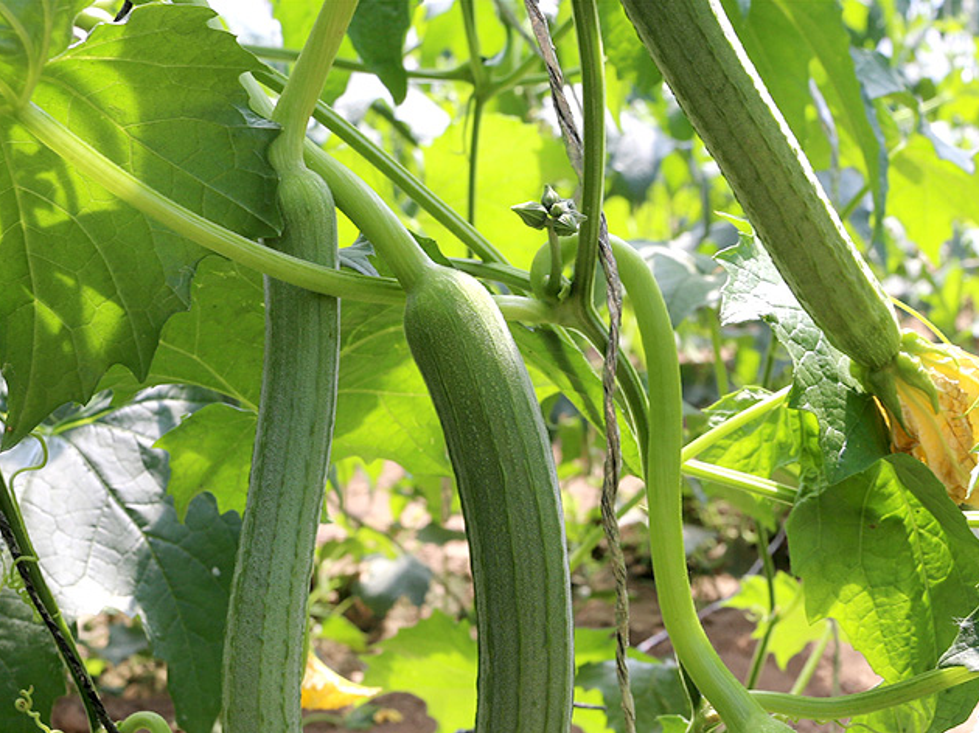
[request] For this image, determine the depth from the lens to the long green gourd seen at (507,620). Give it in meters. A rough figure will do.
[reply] 0.67 meters
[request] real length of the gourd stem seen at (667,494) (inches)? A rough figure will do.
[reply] 8 inches
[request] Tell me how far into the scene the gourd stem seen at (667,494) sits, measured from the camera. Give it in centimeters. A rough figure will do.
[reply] 75 centimeters
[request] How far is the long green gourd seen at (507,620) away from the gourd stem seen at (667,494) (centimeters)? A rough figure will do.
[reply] 12 centimeters
